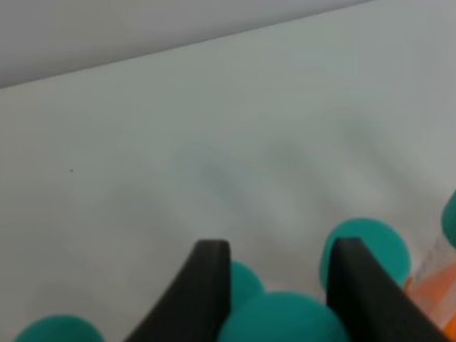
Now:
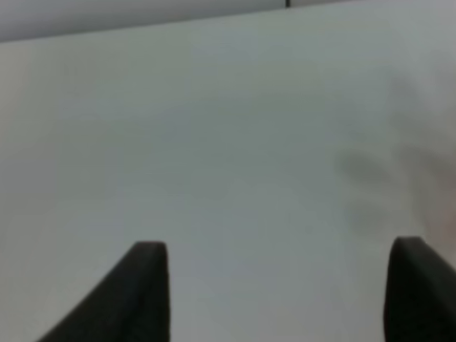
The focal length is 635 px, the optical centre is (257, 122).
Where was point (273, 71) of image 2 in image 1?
out of view
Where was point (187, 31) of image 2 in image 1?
out of view
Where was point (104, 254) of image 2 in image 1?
out of view
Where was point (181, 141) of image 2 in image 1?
out of view
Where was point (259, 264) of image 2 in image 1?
out of view
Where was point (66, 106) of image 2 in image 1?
out of view
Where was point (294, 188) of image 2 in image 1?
out of view
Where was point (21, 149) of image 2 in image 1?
out of view
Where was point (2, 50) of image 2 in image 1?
out of view
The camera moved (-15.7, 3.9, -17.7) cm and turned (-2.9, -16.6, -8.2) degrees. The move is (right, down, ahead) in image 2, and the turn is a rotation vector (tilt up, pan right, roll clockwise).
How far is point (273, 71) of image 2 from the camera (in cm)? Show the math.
Match in image 1: out of view, so can't triangulate
Depth ~ 44.2 cm
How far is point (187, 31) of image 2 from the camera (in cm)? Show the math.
Match in image 1: out of view, so can't triangulate
Depth ~ 46.8 cm
